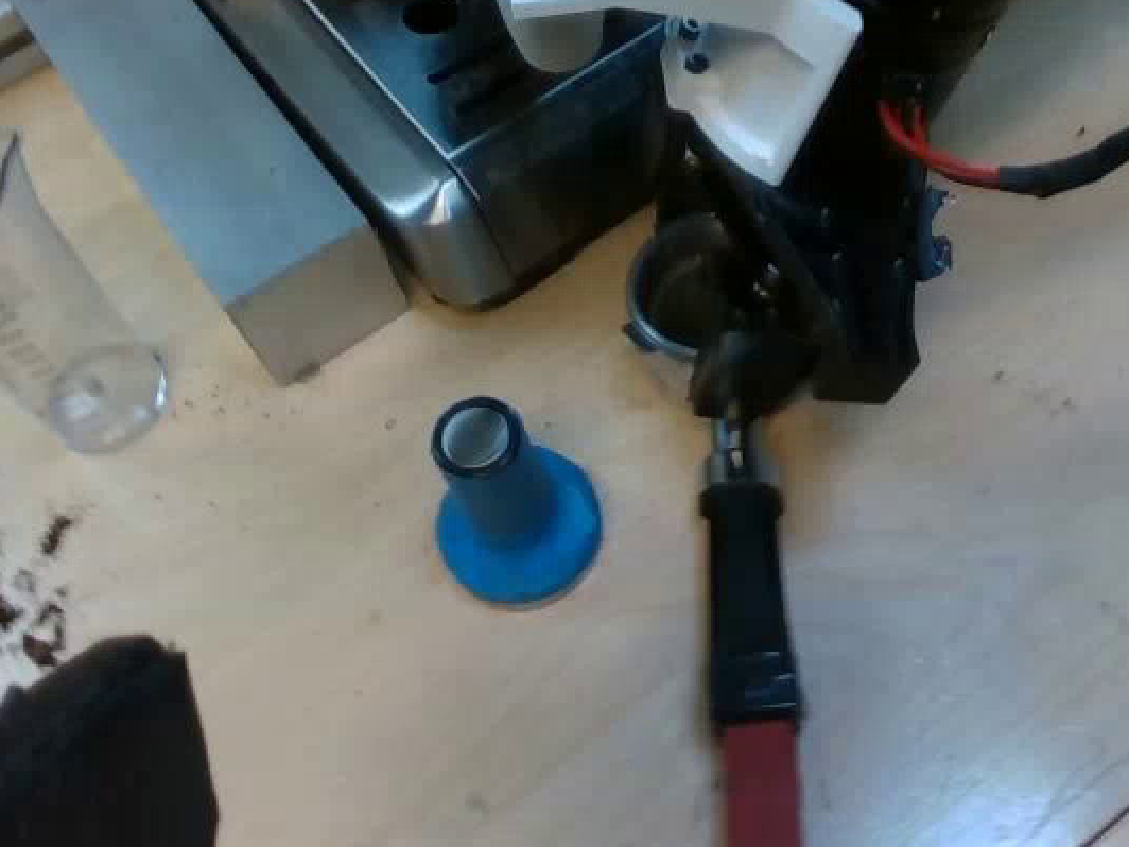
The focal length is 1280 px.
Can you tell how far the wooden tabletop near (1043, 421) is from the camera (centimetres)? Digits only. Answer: 40.7
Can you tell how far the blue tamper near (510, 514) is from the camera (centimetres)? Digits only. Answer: 35.7
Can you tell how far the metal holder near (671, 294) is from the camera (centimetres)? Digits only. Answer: 40.1
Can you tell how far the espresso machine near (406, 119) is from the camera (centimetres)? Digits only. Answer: 40.6
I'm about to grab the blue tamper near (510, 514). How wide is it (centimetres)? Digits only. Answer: 4.6
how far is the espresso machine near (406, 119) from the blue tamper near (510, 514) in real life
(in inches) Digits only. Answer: 5.4
